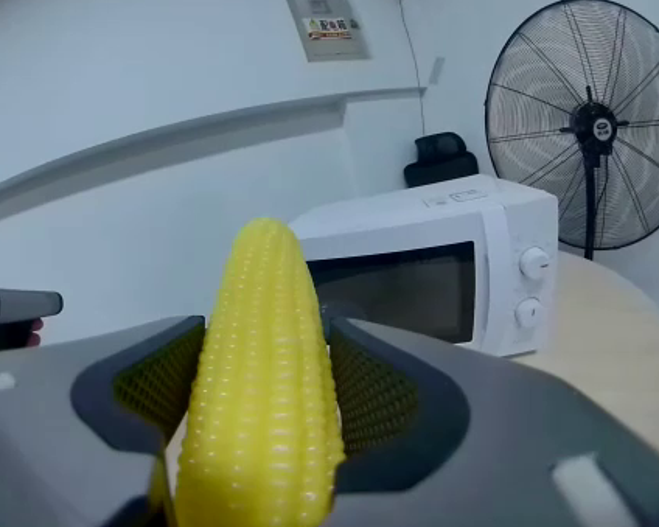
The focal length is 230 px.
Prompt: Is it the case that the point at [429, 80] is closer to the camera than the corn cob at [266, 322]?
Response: No

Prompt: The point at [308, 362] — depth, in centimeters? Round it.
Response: 9 cm

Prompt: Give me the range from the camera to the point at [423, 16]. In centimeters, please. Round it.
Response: 101 cm

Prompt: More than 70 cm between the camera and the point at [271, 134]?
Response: Yes

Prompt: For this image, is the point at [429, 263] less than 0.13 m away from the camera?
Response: No

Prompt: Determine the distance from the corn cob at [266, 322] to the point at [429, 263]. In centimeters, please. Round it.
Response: 29 cm

